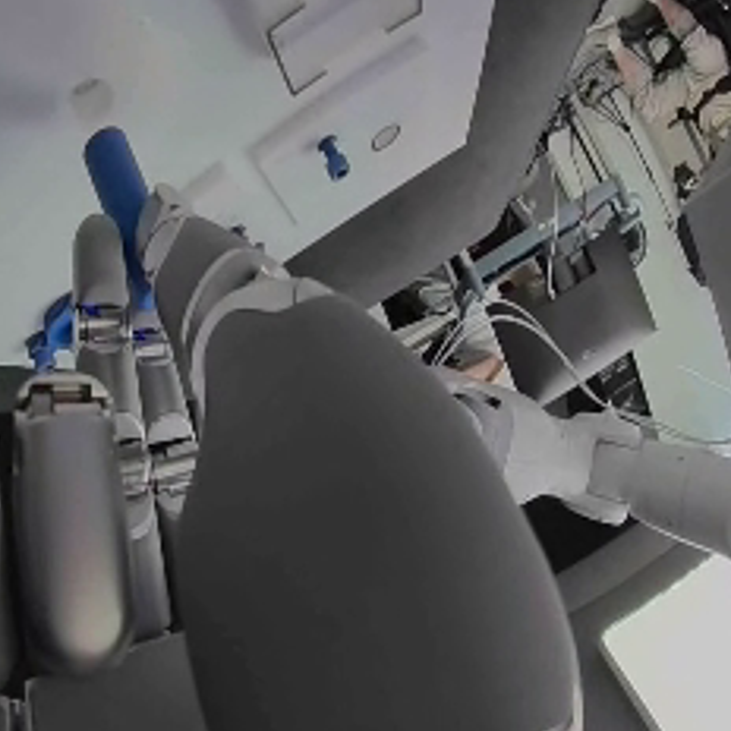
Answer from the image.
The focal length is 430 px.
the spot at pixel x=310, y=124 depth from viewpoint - 0.220 m.
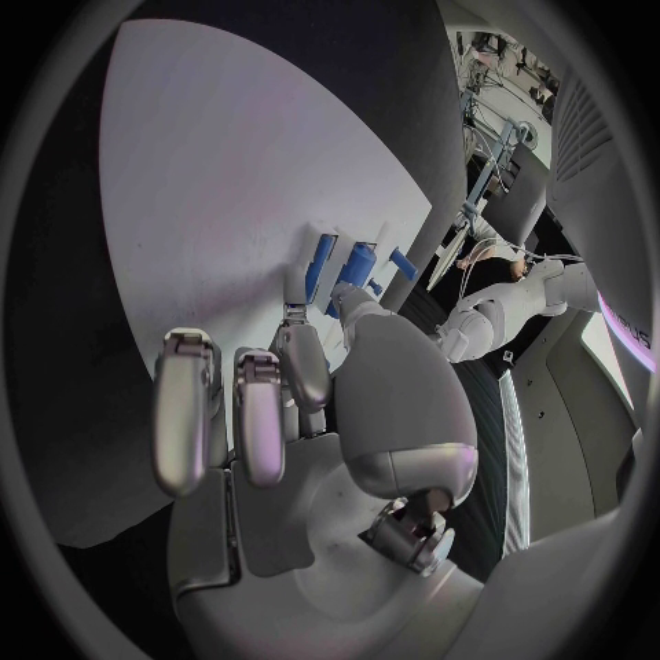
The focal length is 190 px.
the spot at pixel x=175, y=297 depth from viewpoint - 0.078 m.
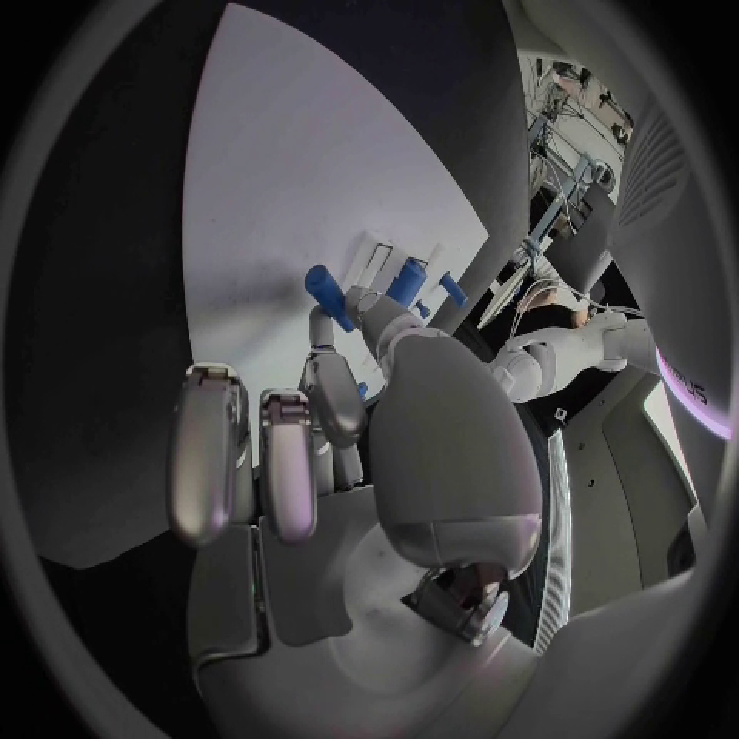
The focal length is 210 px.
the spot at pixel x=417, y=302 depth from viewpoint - 0.260 m.
